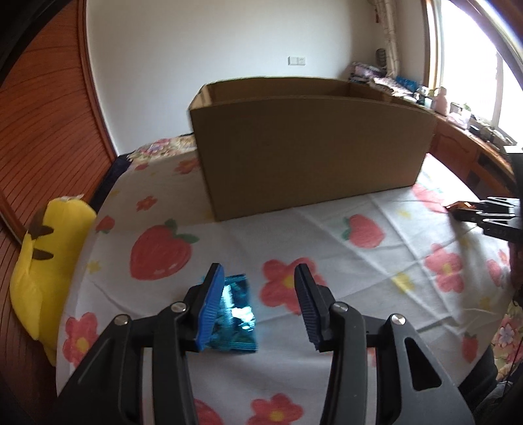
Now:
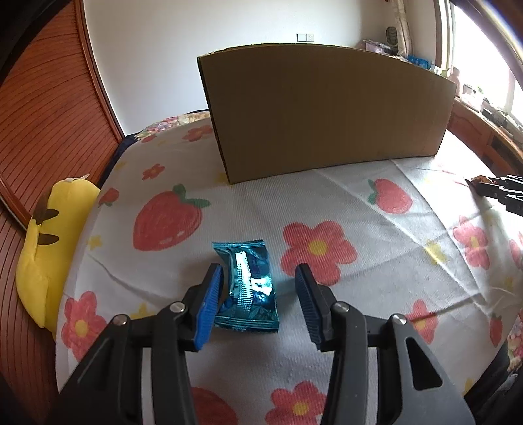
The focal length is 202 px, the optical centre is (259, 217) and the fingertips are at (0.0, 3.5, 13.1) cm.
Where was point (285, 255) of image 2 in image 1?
[263, 288]
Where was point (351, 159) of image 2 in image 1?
[329, 196]
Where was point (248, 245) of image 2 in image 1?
[232, 279]
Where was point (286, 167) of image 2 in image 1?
[267, 206]
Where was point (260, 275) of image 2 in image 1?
[241, 305]
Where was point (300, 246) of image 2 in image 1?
[276, 280]
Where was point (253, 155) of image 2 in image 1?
[237, 197]
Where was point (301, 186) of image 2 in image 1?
[280, 225]
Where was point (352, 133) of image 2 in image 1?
[328, 174]
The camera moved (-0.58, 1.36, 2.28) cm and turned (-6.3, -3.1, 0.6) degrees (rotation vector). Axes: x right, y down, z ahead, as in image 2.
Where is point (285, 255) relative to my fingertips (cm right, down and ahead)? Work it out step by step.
In image 1: (263, 288)
Lens distortion: small
Without the rotation = (263, 288) rotated by (6.3, 3.1, -0.6) degrees = (274, 264)
Shift in x = 274 - 285 = -11 px
Pixels from centre = 274 - 259 = 15 px
Depth = (focal length * move right - pixels from centre * move ahead) / shift = (202 * (-0.58) - 15 * 2.28) / (-11) = (-117.16 - 34.2) / (-11) = -151.36 / (-11) = 13.8 cm
Right of the camera = (x - centre x) * depth / focal length = (285 - 259) * 13.8 / 202 = 1.8 cm
Down from the camera = (y - centre y) * depth / focal length = (255 - 217) * 13.8 / 202 = 2.6 cm
Offset = (right, down, depth) - fingertips = (1.8, 2.6, 13.8) - (0.0, 3.5, 13.1) = (1.8, -0.9, 0.7) cm
If I closed now, would that point be between the fingertips? maybe
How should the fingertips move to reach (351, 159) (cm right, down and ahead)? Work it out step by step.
In image 1: (329, 196)
Lens distortion: too large to triangulate
Depth ≈ 19.2 cm
Right of the camera ≈ 9.7 cm
Down from the camera ≈ -6.2 cm
Offset = (right, down, depth) - fingertips = (9.7, -6.2, 19.2) - (0.0, 3.5, 13.1) = (9.7, -9.7, 6.1) cm
If I closed now, would that point be between the fingertips? no
